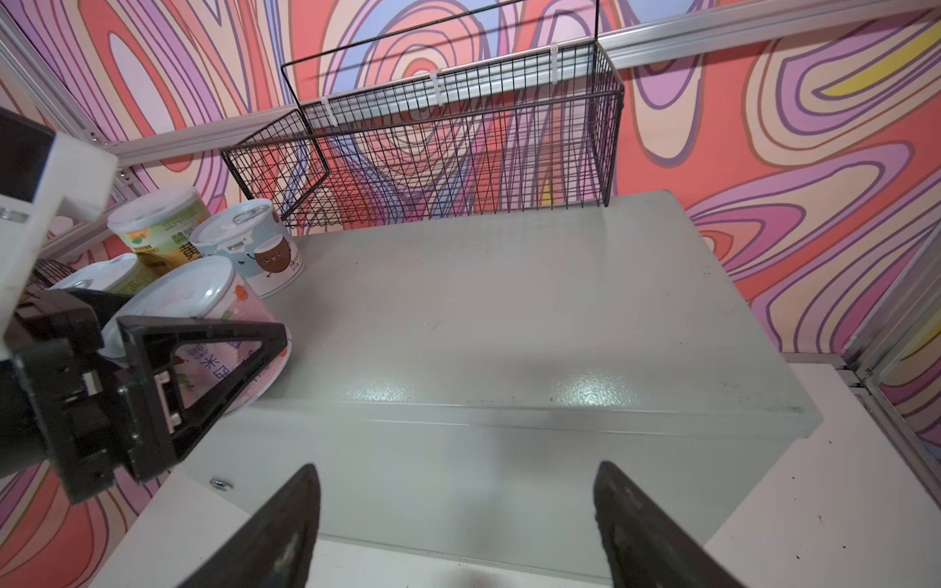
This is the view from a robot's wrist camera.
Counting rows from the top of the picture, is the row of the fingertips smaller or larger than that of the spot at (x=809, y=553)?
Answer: smaller
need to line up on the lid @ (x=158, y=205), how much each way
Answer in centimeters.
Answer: 26 left; 2 up
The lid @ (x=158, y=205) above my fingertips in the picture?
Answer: yes
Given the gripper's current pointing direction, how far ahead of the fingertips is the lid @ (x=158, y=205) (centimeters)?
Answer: 24
